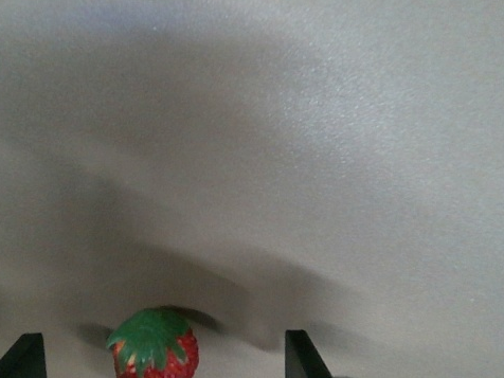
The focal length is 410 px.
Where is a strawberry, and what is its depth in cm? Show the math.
Position in the image: (156, 358)
Edge pixels: (114, 369), (196, 343)
Size in the image = sqrt((196 - 114)**2 + (369 - 343)**2) = 86 px
True size ~ 3.1 cm
Depth = focal length * true size / size in the image = 410 * 3.1 / 86 = 14.8 cm
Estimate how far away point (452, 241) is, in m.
0.152
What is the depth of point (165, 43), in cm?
13.6
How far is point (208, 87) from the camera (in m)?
0.140
